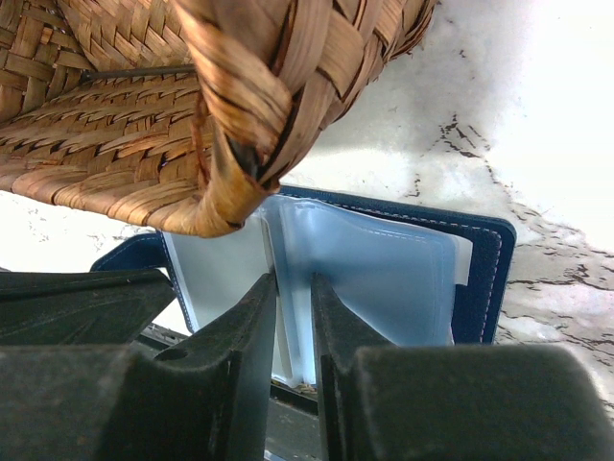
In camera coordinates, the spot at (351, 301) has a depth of 14.1 cm.
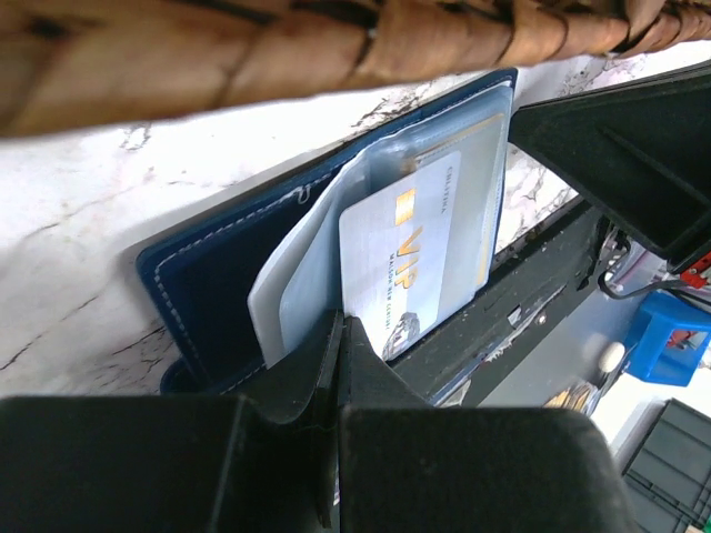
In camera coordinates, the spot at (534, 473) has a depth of 3.0 cm.
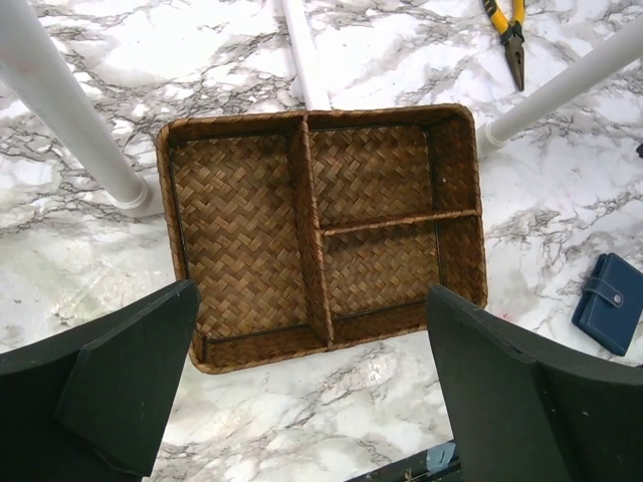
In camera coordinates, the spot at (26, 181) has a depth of 35.1 cm.
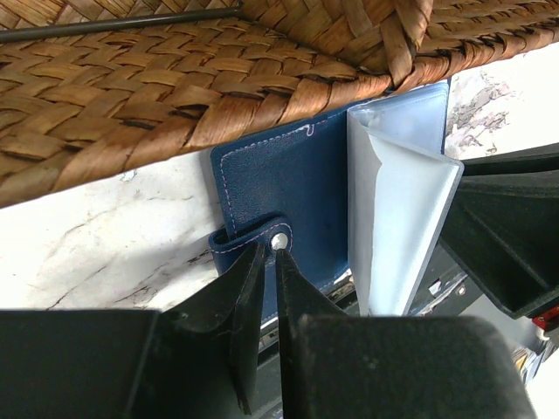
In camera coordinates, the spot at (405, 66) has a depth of 7.3 cm.
